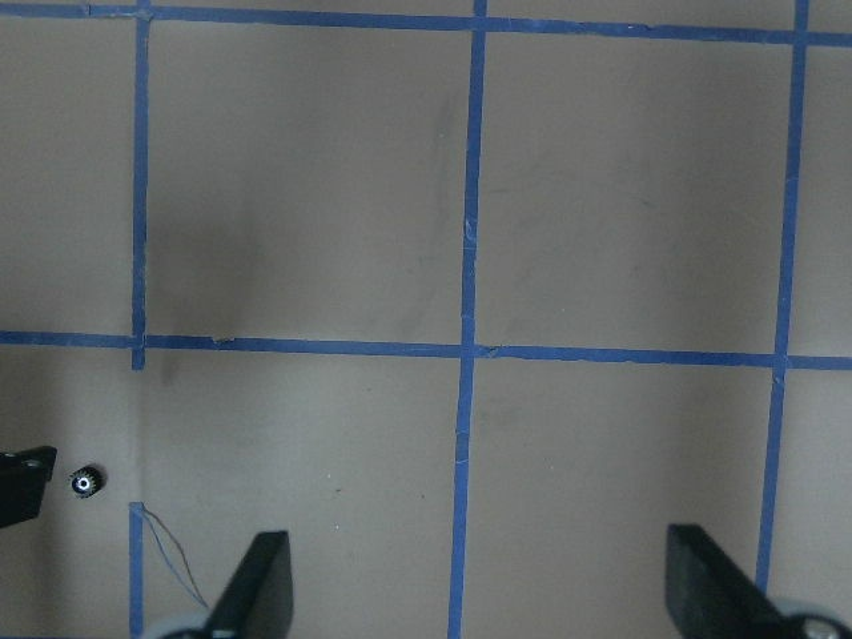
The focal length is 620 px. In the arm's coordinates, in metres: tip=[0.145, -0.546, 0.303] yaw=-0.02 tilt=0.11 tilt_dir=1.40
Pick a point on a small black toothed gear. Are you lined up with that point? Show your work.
Small black toothed gear: pixel (87, 479)
Going straight down, the gripper lands at: (440, 395)
Offset right in the image ≈ -0.264 m
Offset up in the image ≈ -0.055 m
Image right, in the arm's axes = (cos(yaw), sin(yaw)) = (cos(-0.02), sin(-0.02)) = (1.000, -0.020)
Image up, in the arm's axes = (-sin(yaw), cos(yaw)) = (0.020, 1.000)
Move = offset right × image right + offset up × image up = -0.264 × (1.000, -0.020) + (-0.055) × (0.020, 1.000) = (-0.265, -0.050) m
New position = tip + move = (0.145, -0.546) + (-0.265, -0.050) = (-0.120, -0.596) m
Distance to move = √((-0.265)² + (-0.050)²) = 0.270 m
Lined up (within 0.02 m)? 0.270 ≥ 0.02, so no
